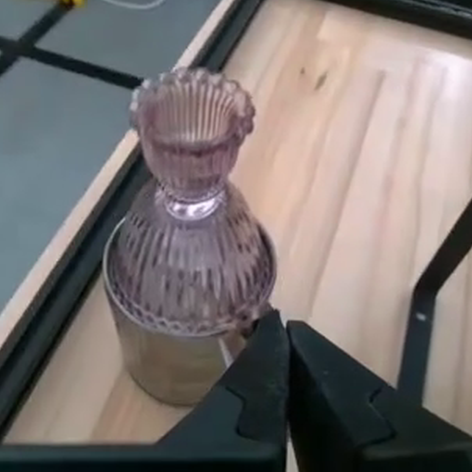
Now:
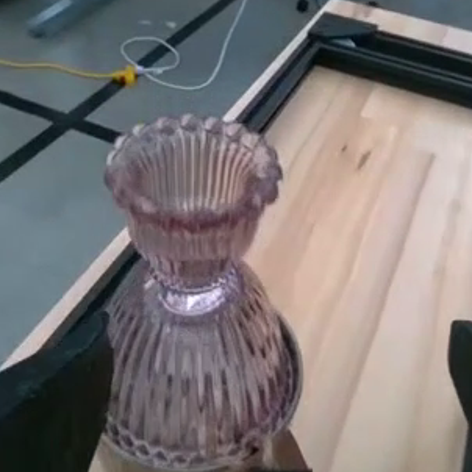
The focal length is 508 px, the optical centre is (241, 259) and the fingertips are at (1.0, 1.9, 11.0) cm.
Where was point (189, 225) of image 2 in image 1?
[194, 152]
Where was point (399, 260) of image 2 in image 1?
[353, 172]
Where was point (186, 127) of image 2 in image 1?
[183, 79]
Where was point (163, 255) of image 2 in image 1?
[175, 175]
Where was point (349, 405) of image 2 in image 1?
[316, 291]
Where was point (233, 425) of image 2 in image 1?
[228, 302]
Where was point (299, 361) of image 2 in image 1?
[273, 253]
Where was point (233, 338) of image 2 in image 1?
[226, 237]
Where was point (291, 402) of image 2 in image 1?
[269, 283]
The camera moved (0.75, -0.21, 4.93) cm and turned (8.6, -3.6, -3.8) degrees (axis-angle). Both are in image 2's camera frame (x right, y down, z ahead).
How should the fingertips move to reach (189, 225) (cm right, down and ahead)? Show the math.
In image 1: (194, 152)
Lens distortion: small
Without the rotation = (194, 152) rotated by (-8.6, 3.6, 3.8) degrees = (231, 228)
Shift in x = 231 − 189 = 42 px
Pixels from centre = 231 − 241 = -10 px
Depth = (focal length × move right − pixels from centre × move ahead) / shift = (508 × 0.75 − (-10) × 4.93) / 42 = (381 − (-49.3)) / 42 = 430.3 / 42 = 10.2 cm
Right of the camera = (x − centre x) × depth / focal length = (189 − 241) × 10.2 / 508 = -1.0 cm
Down from the camera = (y − centre y) × depth / focal length = (225 − 259) × 10.2 / 508 = -0.7 cm
From the fingertips = (right, down, depth) − fingertips = (-1.0, -0.7, 10.2) − (1.0, 1.9, 11.0) = (-2.0, -2.6, -0.8) cm
Between the fingers? no
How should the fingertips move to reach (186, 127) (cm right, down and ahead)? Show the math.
In image 1: (183, 79)
Lens distortion: small
Without the rotation = (183, 79) rotated by (-8.6, 3.6, 3.8) degrees = (226, 159)
Shift in x = 226 − 186 = 40 px
Pixels from centre = 226 − 241 = -15 px
Depth = (focal length × move right − pixels from centre × move ahead) / shift = (508 × 0.75 − (-15) × 4.93) / 40 = (381 − (-73.95)) / 40 = 454.95 / 40 = 11.4 cm
Right of the camera = (x − centre x) × depth / focal length = (186 − 241) × 11.4 / 508 = -1.2 cm
Down from the camera = (y − centre y) × depth / focal length = (127 − 259) × 11.4 / 508 = -3.0 cm
From the fingertips = (right, down, depth) − fingertips = (-1.2, -3.0, 11.4) − (1.0, 1.9, 11.0) = (-2.2, -4.9, 0.4) cm
Between the fingers? no
